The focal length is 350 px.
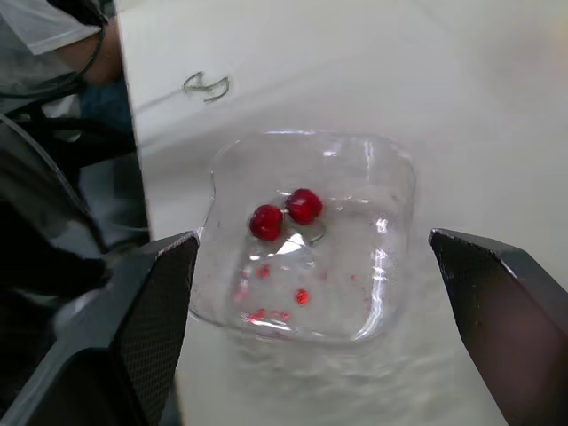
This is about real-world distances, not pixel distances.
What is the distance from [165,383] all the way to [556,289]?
0.259ft

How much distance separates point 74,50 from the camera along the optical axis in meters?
0.776

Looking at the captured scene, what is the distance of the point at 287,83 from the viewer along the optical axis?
0.404 m

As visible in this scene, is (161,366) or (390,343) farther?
(390,343)

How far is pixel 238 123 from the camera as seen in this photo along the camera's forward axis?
15.12 inches

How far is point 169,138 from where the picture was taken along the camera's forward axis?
39.3 cm

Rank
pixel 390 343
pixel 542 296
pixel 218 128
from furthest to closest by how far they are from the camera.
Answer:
pixel 218 128 > pixel 390 343 > pixel 542 296

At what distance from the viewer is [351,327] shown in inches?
9.92

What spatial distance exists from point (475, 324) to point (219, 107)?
37.6cm

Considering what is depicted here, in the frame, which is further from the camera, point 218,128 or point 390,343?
point 218,128

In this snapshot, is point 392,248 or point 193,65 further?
point 193,65

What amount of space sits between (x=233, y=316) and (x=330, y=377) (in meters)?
0.087

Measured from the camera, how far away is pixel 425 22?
419mm

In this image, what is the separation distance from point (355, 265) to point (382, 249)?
2.5cm

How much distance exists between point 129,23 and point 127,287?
0.607 m

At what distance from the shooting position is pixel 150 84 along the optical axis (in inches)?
17.75

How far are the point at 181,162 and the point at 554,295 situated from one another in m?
0.352

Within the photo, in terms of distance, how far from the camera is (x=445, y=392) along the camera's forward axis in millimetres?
223

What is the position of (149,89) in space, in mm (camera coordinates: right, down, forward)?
(-173, -159, 447)

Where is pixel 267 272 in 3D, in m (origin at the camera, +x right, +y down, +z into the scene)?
(-0.014, 0.049, 0.285)

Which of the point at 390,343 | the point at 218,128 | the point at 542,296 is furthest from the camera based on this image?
the point at 218,128

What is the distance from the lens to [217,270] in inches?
11.78

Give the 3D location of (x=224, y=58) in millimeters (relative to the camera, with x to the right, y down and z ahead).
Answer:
(-77, -201, 452)
